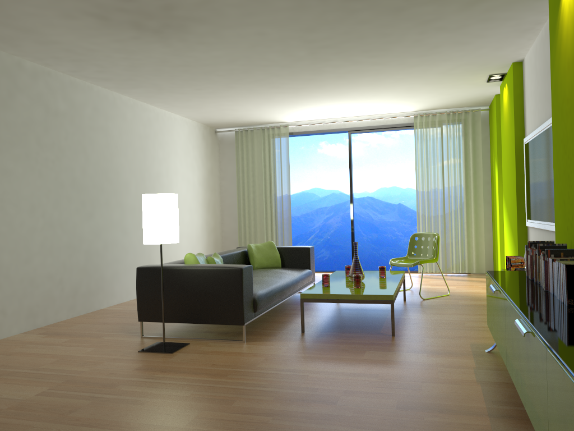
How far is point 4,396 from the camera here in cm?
302

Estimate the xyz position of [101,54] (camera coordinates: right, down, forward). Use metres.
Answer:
(-1.77, -1.54, 4.76)

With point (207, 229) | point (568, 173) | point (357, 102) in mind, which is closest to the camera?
point (568, 173)

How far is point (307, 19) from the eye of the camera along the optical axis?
4076mm

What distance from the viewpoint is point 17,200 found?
4.71 meters

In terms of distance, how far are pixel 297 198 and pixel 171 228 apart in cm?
1083

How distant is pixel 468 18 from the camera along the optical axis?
13.6ft

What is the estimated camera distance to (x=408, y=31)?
4.42 m

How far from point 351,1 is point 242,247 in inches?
144

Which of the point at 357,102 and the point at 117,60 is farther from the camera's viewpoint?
the point at 357,102

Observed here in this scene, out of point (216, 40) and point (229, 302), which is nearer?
point (229, 302)

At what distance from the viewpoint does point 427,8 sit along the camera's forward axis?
12.9ft

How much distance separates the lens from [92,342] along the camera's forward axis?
4293 millimetres

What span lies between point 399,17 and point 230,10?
1382 mm

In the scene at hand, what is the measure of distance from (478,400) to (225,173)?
703cm

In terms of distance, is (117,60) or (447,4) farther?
(117,60)

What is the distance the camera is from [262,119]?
8.34 meters

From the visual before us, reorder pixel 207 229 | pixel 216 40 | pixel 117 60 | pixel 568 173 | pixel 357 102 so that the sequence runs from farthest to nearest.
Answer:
pixel 207 229 → pixel 357 102 → pixel 117 60 → pixel 216 40 → pixel 568 173

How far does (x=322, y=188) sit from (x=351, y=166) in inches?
244

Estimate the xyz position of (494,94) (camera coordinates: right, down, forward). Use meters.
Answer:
(2.91, -1.70, 6.96)

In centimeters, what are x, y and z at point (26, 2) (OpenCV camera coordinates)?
(-188, -153, 359)

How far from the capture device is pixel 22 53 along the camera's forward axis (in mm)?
4679

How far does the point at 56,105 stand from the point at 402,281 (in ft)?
13.4
